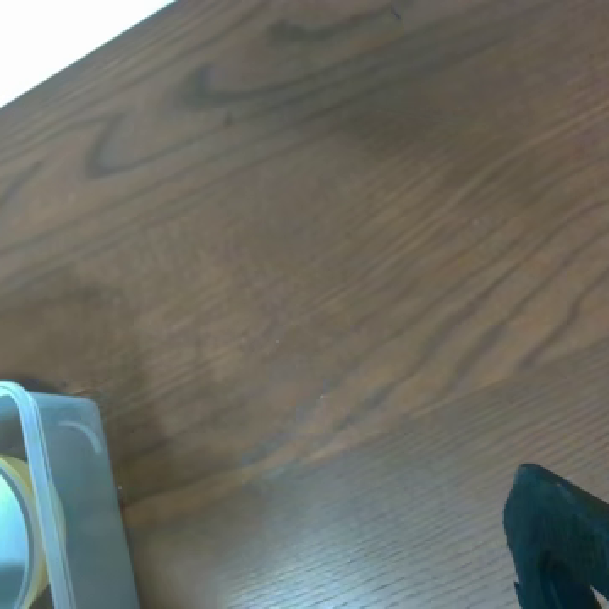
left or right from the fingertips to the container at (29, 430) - Left
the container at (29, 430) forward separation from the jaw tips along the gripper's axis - 16.1 cm
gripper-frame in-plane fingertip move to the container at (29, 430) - Left 11.0 cm, then down 10.9 cm
